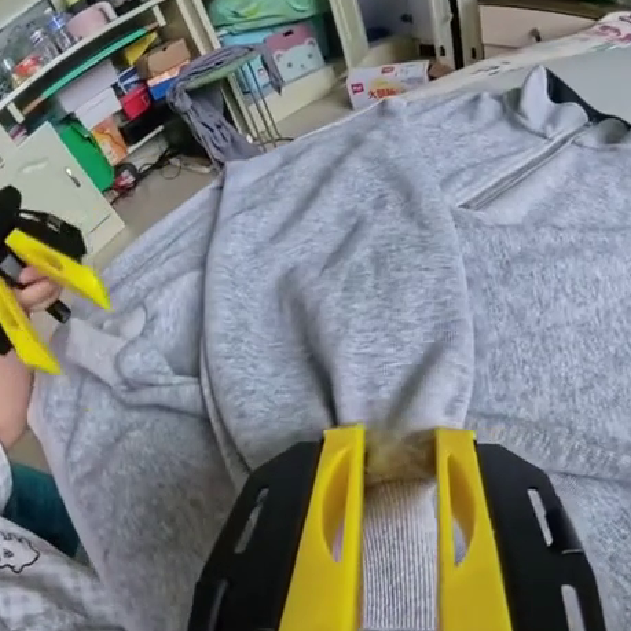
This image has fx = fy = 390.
The camera is separated from the point at (597, 451) by 167 millimeters.
From where the picture was taken, the point at (52, 451) is about 338 millimeters away.
In camera coordinates, the point at (470, 107) has a depth of 491 millimeters.
Comparing the point at (572, 304) and the point at (330, 244), the smaller distance from the camera belongs to the point at (572, 304).
